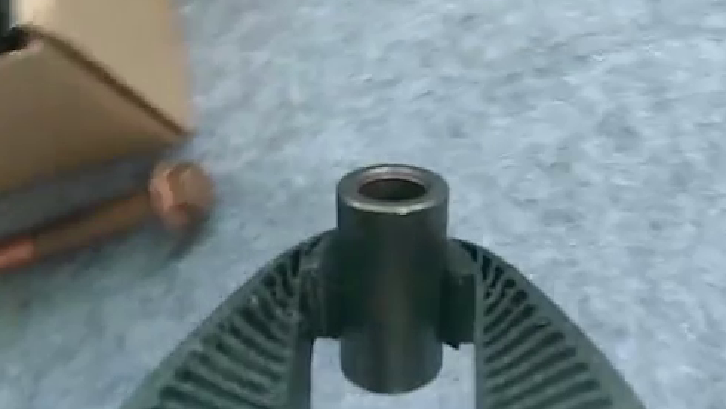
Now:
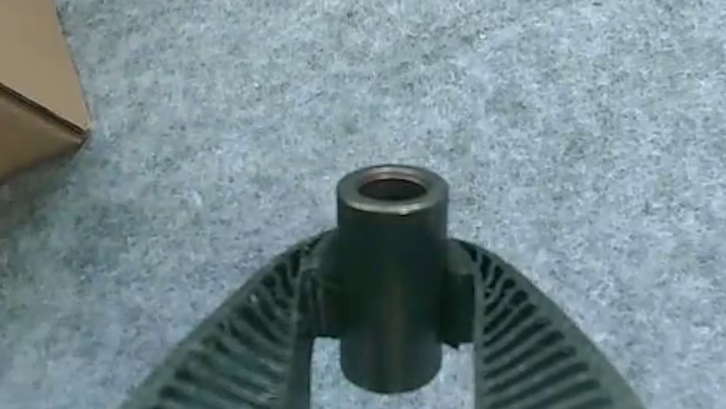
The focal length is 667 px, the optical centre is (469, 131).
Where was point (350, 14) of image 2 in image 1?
[467, 18]
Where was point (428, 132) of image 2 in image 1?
[533, 145]
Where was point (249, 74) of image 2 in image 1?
[360, 66]
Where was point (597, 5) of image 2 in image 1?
[717, 41]
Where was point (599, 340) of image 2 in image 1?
[682, 372]
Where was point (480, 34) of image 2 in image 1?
[596, 56]
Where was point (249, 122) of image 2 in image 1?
[355, 112]
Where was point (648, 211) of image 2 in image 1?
out of view
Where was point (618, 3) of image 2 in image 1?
out of view
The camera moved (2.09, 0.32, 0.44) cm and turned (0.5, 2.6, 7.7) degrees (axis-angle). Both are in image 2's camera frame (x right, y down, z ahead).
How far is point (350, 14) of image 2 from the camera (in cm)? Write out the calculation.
Same point in image 1: (467, 18)
Lens distortion: small
Corrected for the turn = (467, 18) rotated by (-0.5, -2.6, -7.7) degrees = (422, 27)
Shift in x = 422 - 350 = 72 px
Pixels from centre = 422 - 469 = -47 px
Depth = (focal length * move right - pixels from centre * move ahead) / shift = (667 * 2.09 - (-47) * 0.44) / 72 = (1394.03 - (-20.68)) / 72 = 1414.71 / 72 = 19.6 cm
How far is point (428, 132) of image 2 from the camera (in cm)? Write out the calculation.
Same point in image 1: (533, 145)
Lens distortion: small
Corrected for the turn = (533, 145) rotated by (-0.5, -2.6, -7.7) degrees = (504, 144)
Shift in x = 504 - 428 = 76 px
Pixels from centre = 504 - 469 = 35 px
Depth = (focal length * move right - pixels from centre * move ahead) / shift = (667 * 2.09 - 35 * 0.44) / 76 = (1394.03 - 15.4) / 76 = 1378.63 / 76 = 18.1 cm
